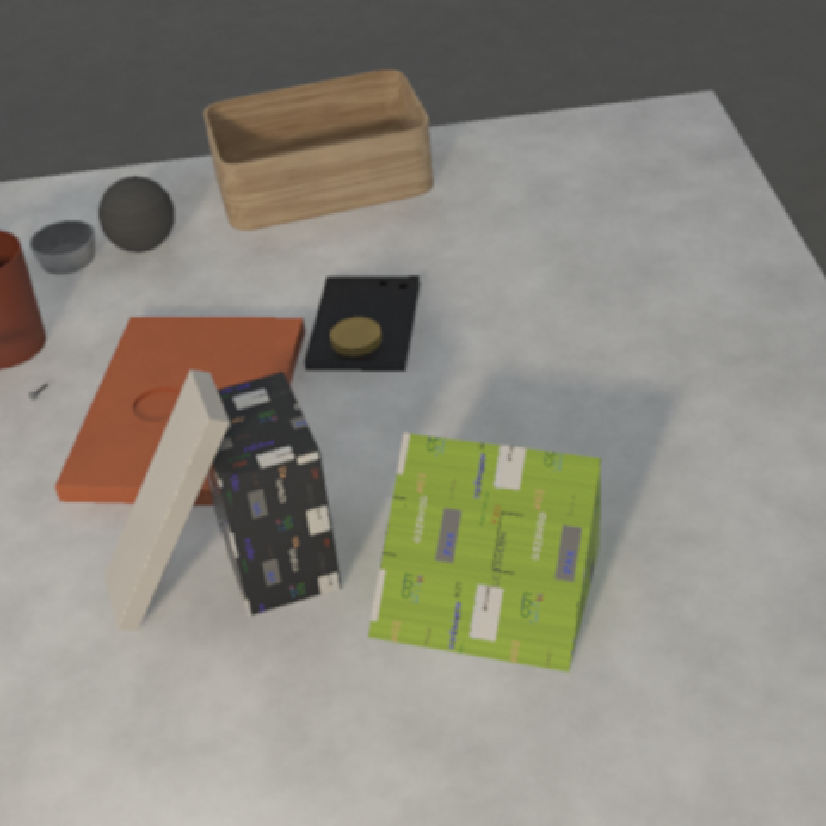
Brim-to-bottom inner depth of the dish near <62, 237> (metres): 0.021
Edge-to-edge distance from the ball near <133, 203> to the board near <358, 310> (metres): 0.157
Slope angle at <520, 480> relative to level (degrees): 37
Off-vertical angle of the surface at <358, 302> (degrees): 90
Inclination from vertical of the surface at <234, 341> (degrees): 90
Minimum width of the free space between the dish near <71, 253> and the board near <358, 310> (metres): 0.220
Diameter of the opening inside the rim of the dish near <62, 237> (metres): 0.055
